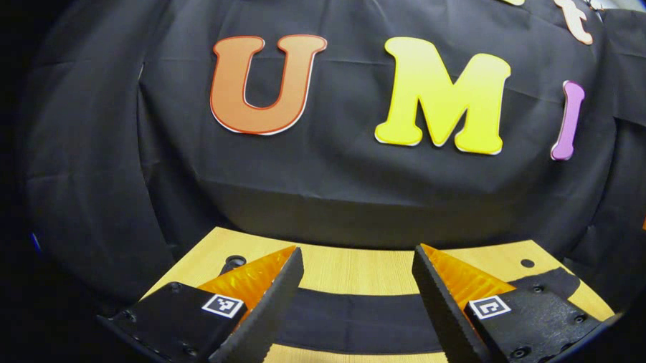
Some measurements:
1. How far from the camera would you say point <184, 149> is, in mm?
582 mm.
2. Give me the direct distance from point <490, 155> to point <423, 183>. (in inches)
8 in.
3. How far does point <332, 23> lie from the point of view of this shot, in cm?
45 cm.
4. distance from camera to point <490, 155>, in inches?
19 in.
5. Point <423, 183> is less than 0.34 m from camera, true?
No.
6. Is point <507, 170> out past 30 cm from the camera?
Yes.
